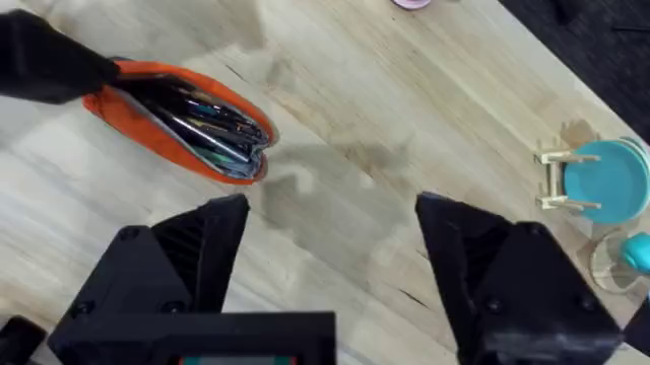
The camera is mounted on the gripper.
Operator: Which is at a greater distance from the camera, pixel 511,37 or the pens seen at 214,122?
Robot: Pixel 511,37
Operator: So is pixel 360,201 further from the camera than 33 in, would you say?
Robot: No
Operator: Compute the depth of pixel 486,50 in camera coordinates. I need it in inches.
Robot: 21.0 in
Operator: Estimate the distance that separates pixel 279,250 and the pens seen at 214,122. I need it in inches.
Robot: 7.6 in
Operator: Estimate the distance between the camera and pixel 286,240. I need it in inches.
Robot: 20.1 in
